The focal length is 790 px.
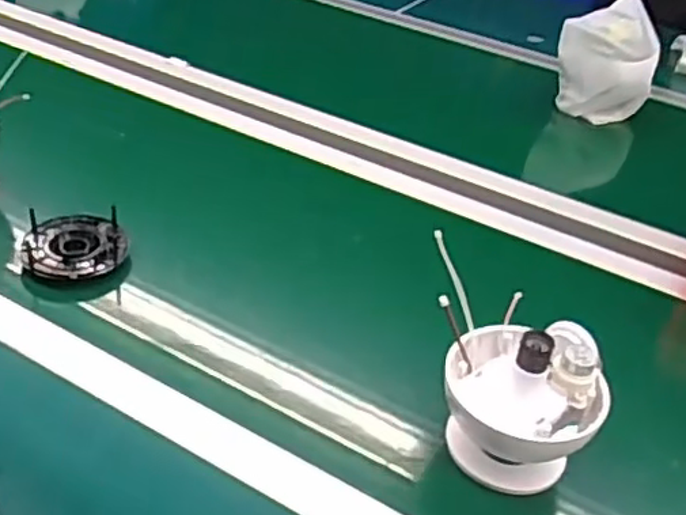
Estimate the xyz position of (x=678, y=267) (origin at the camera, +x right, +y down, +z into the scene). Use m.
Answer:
(0.334, 0.009, 0.795)

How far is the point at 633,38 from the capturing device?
3.383 ft

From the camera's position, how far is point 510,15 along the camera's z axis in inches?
88.91

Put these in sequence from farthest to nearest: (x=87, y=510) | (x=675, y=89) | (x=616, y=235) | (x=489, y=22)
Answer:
(x=489, y=22)
(x=675, y=89)
(x=616, y=235)
(x=87, y=510)

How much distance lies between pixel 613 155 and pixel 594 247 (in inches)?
12.57

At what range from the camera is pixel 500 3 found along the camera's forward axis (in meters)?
2.25

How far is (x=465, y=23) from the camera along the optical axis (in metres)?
2.26

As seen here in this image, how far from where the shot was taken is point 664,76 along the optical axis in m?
1.33

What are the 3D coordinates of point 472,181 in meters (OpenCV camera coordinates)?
(0.152, -0.090, 0.935)

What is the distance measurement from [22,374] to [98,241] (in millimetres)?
170

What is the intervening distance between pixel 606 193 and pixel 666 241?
62.1cm

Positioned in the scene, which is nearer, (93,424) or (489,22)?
(93,424)

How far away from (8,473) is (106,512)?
0.269 feet

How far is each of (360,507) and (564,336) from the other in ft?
0.64

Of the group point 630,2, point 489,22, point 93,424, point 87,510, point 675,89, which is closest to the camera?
point 87,510

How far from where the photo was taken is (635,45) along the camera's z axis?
3.380 feet

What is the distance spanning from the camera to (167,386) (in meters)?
0.63

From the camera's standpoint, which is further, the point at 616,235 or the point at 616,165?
the point at 616,165

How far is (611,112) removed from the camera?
1078mm

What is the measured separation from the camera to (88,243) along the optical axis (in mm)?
746

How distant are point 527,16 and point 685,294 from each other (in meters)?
1.66

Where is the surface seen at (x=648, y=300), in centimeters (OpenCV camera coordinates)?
(31.7, 4.5, 82.8)

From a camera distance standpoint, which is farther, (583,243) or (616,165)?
(616,165)
